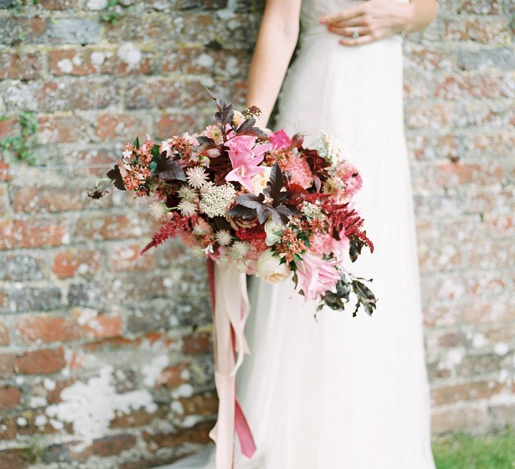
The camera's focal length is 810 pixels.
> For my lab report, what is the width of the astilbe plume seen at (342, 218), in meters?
0.05 m.
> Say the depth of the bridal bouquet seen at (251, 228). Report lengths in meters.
1.48 m.
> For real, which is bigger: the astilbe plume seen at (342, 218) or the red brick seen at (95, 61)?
The red brick.
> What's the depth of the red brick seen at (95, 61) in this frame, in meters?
1.97 m.
